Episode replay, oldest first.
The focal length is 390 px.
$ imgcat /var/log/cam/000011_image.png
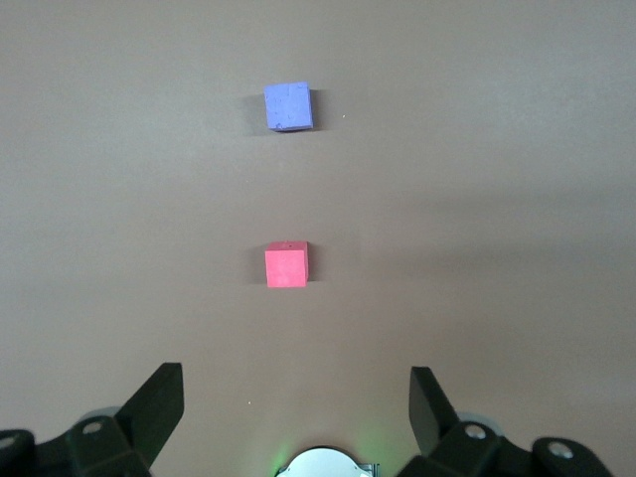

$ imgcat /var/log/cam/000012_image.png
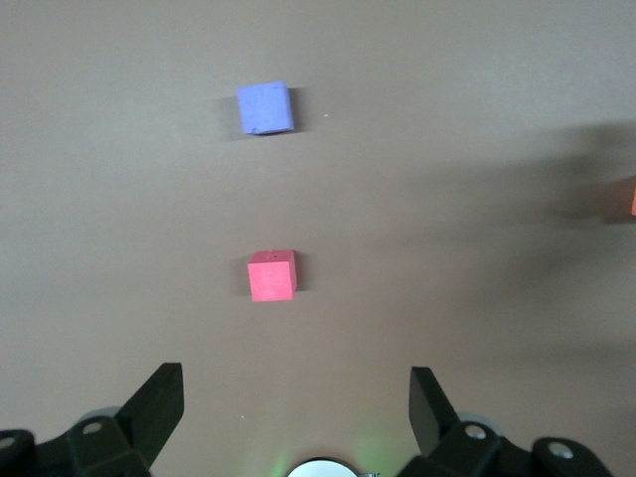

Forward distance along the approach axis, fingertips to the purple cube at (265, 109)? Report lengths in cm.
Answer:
35.4 cm
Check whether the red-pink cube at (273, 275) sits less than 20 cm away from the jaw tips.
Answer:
no
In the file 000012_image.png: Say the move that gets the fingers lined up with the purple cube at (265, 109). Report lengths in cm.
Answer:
left by 6.2 cm, up by 20.6 cm
